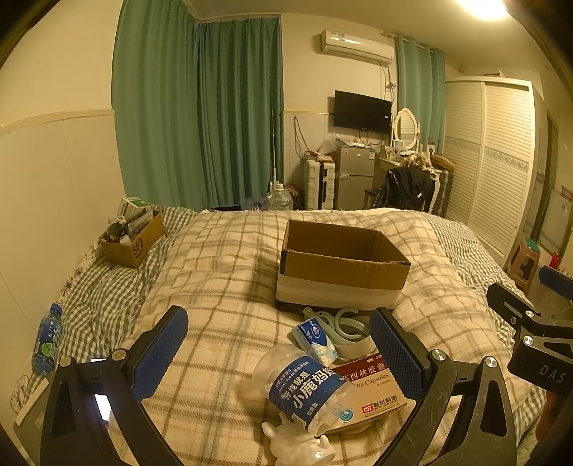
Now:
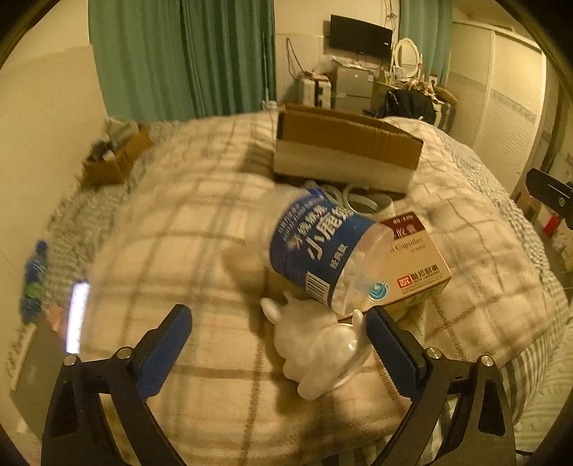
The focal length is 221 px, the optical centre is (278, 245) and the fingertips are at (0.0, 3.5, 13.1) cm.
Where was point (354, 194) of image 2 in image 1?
[344, 317]
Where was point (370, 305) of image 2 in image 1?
[340, 425]
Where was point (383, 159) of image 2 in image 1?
[372, 286]
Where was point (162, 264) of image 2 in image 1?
[190, 390]
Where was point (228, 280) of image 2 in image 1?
[239, 407]
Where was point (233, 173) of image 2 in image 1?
[242, 302]
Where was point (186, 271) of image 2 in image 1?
[209, 398]
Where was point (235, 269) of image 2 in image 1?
[244, 398]
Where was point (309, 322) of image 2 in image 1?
[293, 439]
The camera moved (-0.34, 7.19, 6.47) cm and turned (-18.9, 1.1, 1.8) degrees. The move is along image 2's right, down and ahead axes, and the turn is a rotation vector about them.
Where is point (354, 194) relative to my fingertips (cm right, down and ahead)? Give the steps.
Match in image 1: (344, 317)
Lens distortion: too large to triangulate
Estimated depth ≈ 29.5 cm
Right of the camera ≈ 10.7 cm
Down from the camera ≈ -7.3 cm
Offset = (right, down, depth) - fingertips = (10.7, -7.3, 29.5) - (0.0, 3.5, 13.1) = (10.7, -10.8, 16.4) cm
Would the fingertips close on that exact spot? no
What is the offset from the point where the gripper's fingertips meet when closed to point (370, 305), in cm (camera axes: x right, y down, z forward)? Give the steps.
Match in image 1: (340, 425)
Lens distortion: too large to triangulate
Estimated depth ≈ 13.9 cm
Right of the camera ≈ 6.4 cm
Down from the camera ≈ 4.2 cm
Offset = (right, down, depth) - fingertips = (6.4, 4.2, 13.9) - (0.0, 3.5, 13.1) = (6.4, 0.7, 0.8) cm
Would the fingertips close on that exact spot? no
